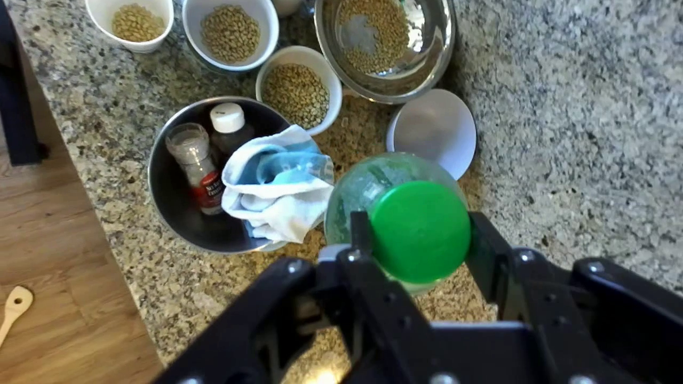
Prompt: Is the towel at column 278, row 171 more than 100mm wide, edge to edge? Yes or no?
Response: yes

